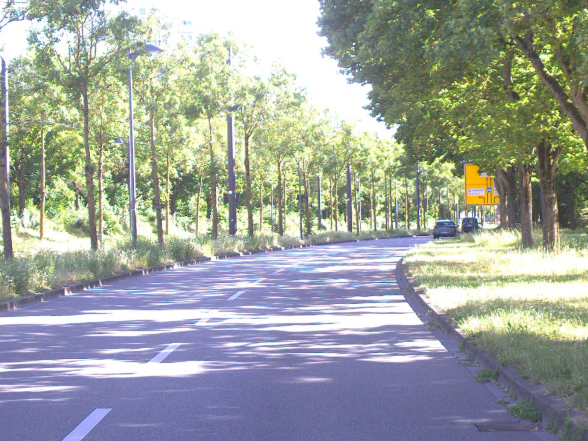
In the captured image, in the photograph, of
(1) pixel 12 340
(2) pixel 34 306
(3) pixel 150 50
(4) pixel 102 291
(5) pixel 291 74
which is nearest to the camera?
(1) pixel 12 340

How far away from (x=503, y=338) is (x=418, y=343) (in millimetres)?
2083

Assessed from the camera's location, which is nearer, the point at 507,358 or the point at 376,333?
the point at 507,358

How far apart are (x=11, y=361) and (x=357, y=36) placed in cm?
1572

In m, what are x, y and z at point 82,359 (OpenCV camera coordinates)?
(-2.22, 1.45, 15.76)

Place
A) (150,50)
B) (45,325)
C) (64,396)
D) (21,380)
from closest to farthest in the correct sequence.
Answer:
(64,396), (21,380), (45,325), (150,50)

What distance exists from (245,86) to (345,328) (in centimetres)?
3792

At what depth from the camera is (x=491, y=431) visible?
10.7 metres

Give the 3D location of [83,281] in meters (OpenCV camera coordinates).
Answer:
(-4.19, 1.21, 29.96)

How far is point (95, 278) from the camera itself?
1230 inches

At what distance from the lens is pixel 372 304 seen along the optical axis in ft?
83.5

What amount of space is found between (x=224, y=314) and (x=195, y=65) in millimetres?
27365

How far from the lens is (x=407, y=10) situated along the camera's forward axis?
28.0m

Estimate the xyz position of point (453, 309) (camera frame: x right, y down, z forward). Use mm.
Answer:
(2262, 1250, 21374)

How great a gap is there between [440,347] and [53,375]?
4863 mm

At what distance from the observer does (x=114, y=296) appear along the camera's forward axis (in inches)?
1094

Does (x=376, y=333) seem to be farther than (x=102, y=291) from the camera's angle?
No

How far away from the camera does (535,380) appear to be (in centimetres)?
1245

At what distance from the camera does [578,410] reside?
10.5 m

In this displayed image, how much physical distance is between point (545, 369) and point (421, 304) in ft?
41.3

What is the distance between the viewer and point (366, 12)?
101 ft

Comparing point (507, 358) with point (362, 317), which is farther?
point (362, 317)

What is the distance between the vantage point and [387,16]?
28.2 metres
